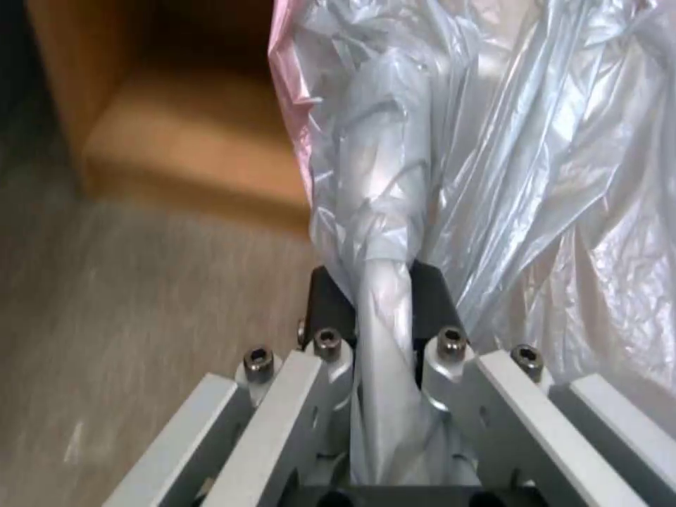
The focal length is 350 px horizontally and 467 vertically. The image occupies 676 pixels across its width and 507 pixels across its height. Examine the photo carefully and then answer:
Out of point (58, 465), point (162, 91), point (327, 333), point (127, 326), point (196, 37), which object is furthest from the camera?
point (196, 37)

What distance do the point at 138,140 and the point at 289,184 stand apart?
194mm

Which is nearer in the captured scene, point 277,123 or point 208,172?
point 208,172

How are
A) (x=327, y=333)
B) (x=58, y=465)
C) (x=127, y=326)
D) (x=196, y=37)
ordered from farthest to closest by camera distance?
(x=196, y=37) > (x=127, y=326) > (x=58, y=465) > (x=327, y=333)

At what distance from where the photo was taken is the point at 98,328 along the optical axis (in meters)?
0.374

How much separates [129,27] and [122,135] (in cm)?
13.0

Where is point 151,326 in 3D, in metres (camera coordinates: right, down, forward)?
(-0.215, 0.064, 0.389)

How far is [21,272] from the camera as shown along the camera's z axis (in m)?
0.381

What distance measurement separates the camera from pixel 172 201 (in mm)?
457

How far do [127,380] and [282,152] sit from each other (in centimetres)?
28.2

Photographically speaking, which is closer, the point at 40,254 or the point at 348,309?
the point at 348,309

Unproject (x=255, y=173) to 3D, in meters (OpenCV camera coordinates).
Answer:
(-0.110, -0.078, 0.453)

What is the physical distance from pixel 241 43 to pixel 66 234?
35.1 cm

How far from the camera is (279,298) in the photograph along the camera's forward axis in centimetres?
44.8

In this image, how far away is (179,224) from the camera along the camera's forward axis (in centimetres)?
45.9

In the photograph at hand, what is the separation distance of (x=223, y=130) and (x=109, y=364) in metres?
0.259

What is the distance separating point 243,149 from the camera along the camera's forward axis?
46.8 cm

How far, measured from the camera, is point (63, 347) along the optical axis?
1.170ft

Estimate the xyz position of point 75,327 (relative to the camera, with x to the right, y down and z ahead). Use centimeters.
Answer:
(-28.8, 6.1, 36.9)

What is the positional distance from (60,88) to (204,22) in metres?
0.295

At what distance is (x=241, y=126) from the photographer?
19.21 inches

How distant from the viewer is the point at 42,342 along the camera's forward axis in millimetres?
354

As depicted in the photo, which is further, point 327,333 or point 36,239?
point 36,239
